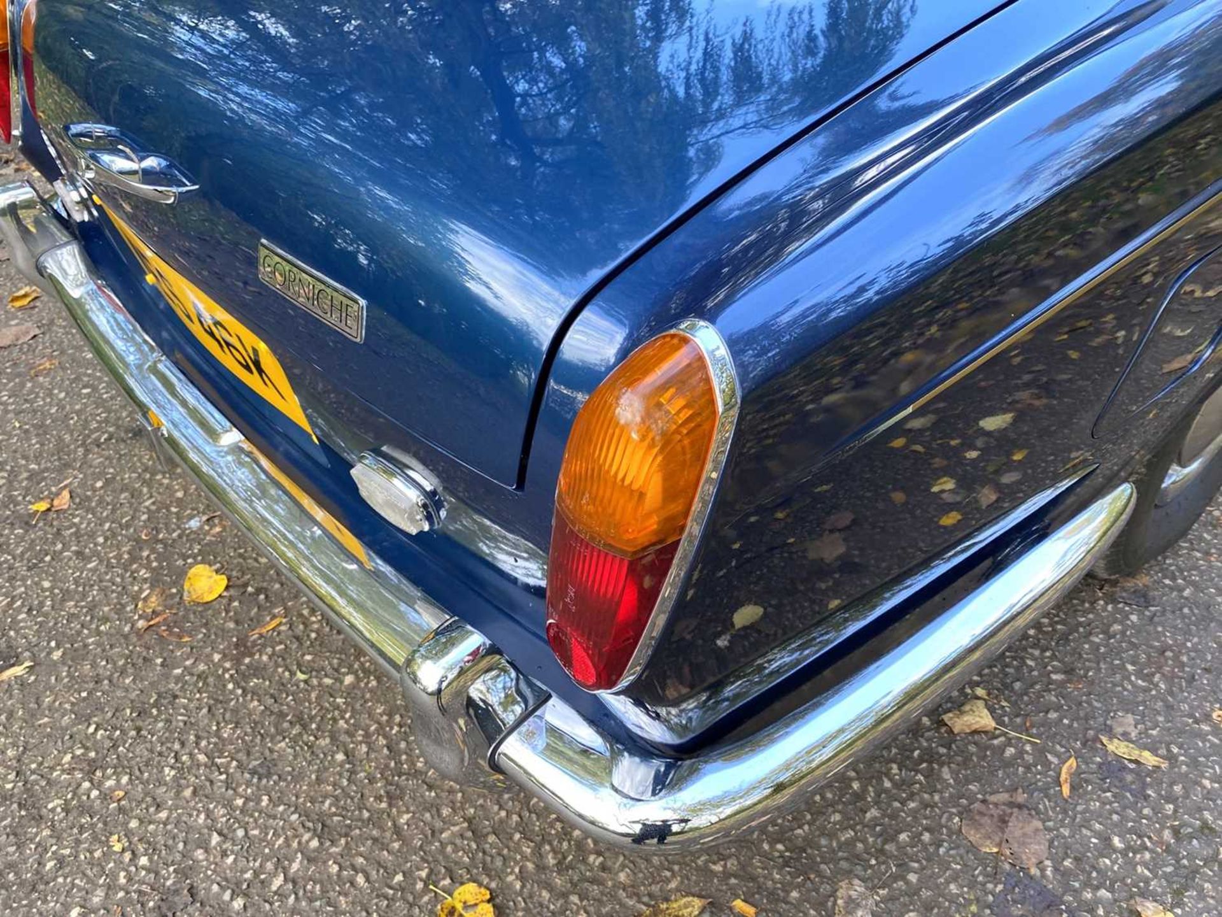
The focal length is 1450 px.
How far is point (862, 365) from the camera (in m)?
1.13
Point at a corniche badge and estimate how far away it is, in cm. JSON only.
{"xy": [313, 291], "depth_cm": 121.8}
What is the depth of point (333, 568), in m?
1.40
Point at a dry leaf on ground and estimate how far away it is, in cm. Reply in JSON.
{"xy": [1007, 829], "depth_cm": 162.2}
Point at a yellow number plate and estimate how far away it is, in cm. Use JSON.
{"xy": [217, 330], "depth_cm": 145.1}
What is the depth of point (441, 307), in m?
1.14
